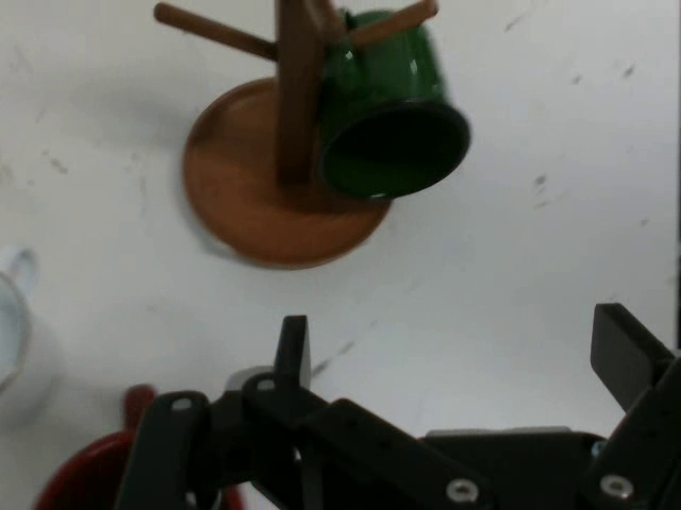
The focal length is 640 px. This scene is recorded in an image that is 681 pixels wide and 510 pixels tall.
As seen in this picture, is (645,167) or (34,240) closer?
(34,240)

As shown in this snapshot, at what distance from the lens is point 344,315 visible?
42.6 cm

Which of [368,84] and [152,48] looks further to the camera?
[152,48]

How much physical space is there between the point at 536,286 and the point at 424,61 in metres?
0.18

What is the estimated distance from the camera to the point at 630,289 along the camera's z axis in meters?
0.47

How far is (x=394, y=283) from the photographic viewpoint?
44.0 cm

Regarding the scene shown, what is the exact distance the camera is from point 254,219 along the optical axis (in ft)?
1.42

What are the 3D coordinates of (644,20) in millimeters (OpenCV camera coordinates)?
(267, -206, 572)

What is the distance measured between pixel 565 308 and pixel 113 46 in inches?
15.09

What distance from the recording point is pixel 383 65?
35.0 cm

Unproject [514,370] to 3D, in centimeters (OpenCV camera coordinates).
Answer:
(11.5, 7.7, 43.0)

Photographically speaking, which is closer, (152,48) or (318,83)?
(318,83)

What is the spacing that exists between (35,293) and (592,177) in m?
0.40

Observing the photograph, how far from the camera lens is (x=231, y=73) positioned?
0.49 metres

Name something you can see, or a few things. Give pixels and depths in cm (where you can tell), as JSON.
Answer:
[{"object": "green mug", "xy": [388, 118]}, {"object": "red mug", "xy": [90, 472], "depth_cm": 29.7}, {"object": "white mug", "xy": [16, 340], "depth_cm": 37.6}, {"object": "tree", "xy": [288, 118], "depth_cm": 35.8}]

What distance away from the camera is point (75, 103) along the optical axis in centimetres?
46.4

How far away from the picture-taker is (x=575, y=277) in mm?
463

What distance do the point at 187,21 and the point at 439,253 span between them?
22.6 centimetres
